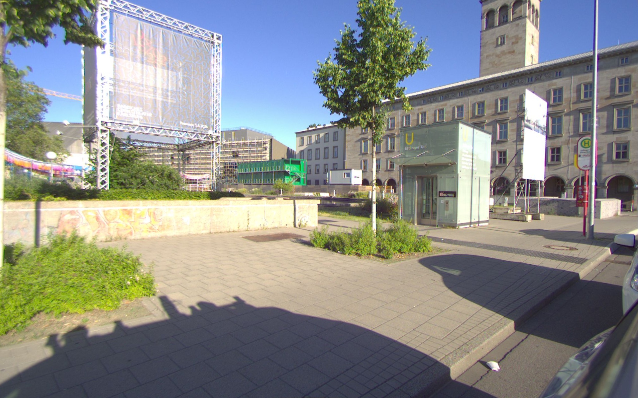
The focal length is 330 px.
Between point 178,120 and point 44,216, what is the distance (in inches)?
357

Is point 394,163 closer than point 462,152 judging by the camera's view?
No

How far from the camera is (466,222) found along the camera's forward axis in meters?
13.7

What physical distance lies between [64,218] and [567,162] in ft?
189

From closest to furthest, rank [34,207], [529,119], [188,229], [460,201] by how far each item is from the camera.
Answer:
1. [34,207]
2. [188,229]
3. [460,201]
4. [529,119]

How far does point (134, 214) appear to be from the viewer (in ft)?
26.7

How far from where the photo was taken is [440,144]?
13.8 metres

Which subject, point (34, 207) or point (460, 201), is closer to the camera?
point (34, 207)

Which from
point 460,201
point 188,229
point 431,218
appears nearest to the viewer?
point 188,229

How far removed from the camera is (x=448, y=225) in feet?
44.3

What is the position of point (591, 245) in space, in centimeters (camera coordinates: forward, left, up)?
(909, -764, -135)

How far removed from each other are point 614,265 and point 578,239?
3119 mm

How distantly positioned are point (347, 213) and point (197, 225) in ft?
32.9

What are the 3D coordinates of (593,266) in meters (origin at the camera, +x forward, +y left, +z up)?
(6.95, -5.88, -1.45)

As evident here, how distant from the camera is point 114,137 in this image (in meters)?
15.9

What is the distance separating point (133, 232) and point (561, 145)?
56599 mm

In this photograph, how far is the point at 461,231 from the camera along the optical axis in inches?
467

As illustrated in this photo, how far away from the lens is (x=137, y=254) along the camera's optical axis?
6.27 m

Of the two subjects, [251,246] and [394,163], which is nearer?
[251,246]

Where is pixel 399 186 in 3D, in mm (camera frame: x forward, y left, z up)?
(15233, -3935, 366)

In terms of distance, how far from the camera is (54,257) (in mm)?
4507

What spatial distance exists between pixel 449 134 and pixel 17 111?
68.5 m

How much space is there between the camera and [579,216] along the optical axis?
22103 mm
